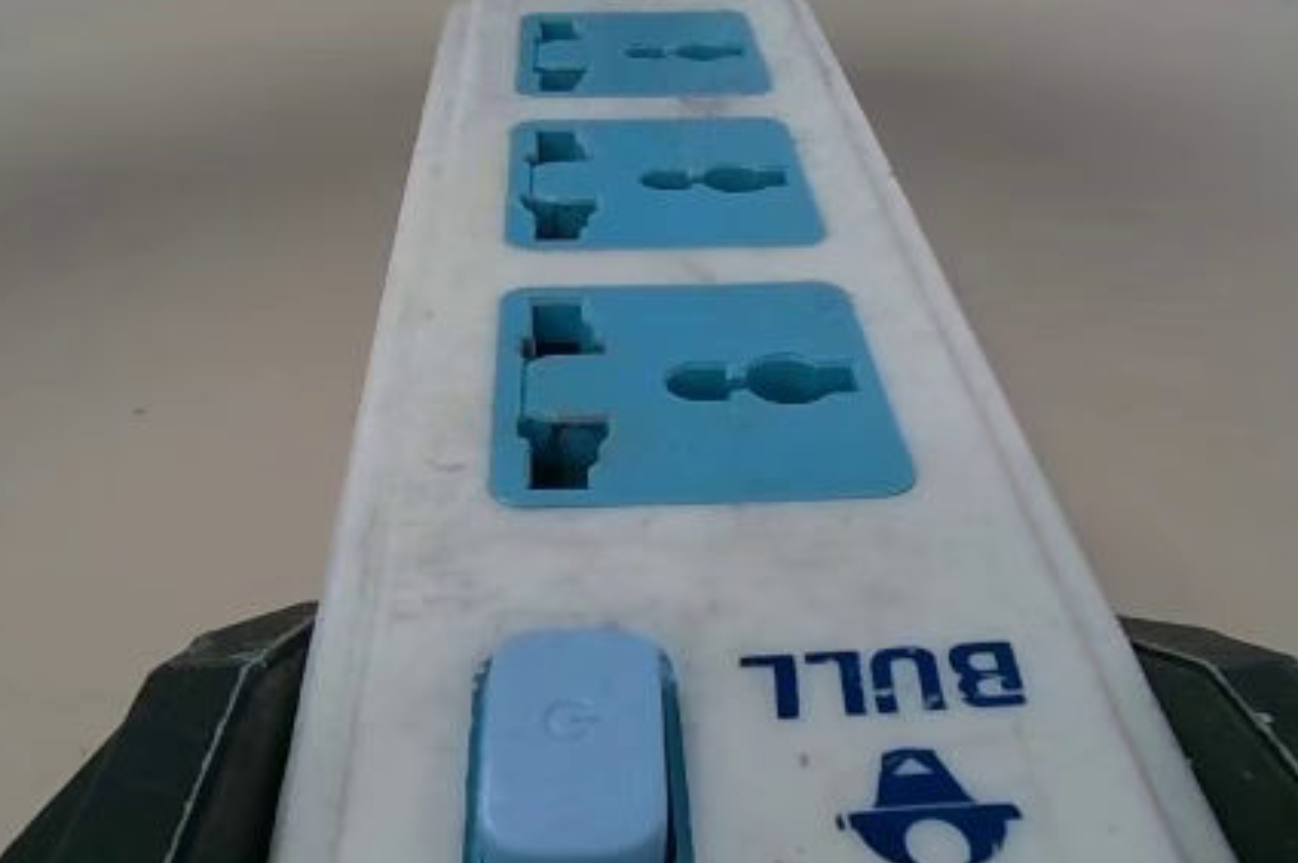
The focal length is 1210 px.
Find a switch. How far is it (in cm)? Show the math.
Pixel: (573, 800)
Endpoints: (476, 766), (665, 766)
Size in the image = 665 - 476 = 189 px
Physical size ~ 1.0 cm
Distance = focal length * physical size / size in the image = 1210 * 1.0 / 189 = 6.4 cm
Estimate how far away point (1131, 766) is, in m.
0.07
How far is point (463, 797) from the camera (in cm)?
6.9
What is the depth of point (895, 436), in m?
0.10
